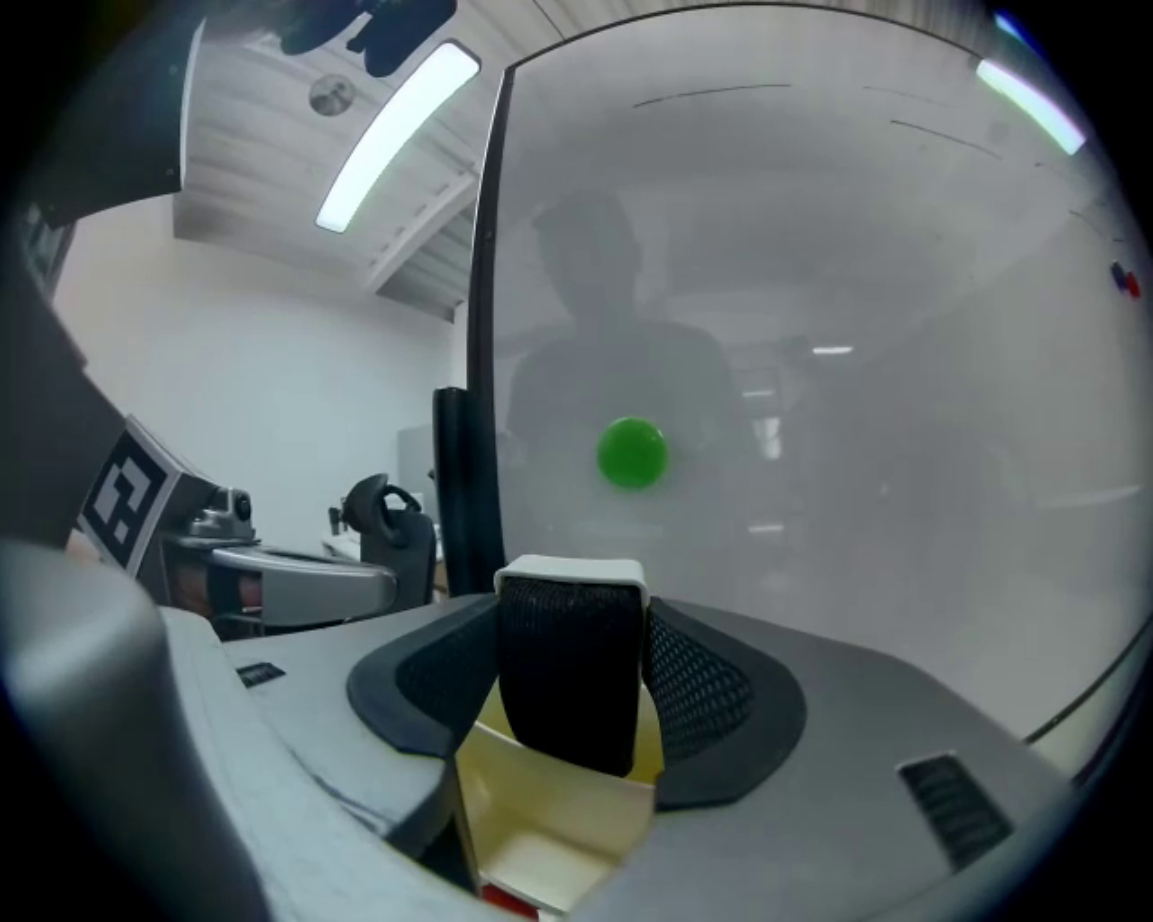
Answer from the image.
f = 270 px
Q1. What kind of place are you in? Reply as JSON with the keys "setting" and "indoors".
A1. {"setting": "office or workshop room", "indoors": true}

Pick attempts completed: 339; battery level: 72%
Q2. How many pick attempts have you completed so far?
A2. 339 pick attempts

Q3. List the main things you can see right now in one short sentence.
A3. I can see a glossy board with a green disc on it, a black-and-white marker tag, an office chair, ceiling lights and my gripper.

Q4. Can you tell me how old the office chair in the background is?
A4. No, I can't tell its age.

Q5. The green magnet at (x=631, y=451): how wide?
A5. ~3.1 centimeters

